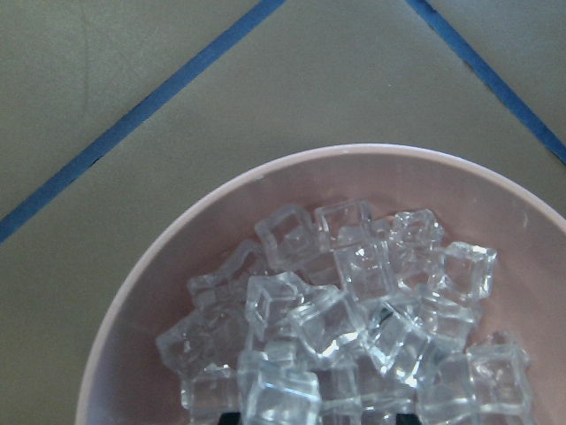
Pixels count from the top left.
Please state where the ice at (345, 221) is relative to the camera as three numbers (x, y, z) in cm, using axes x right, y down, z forward.
[2.8, 0.5, 18.7]
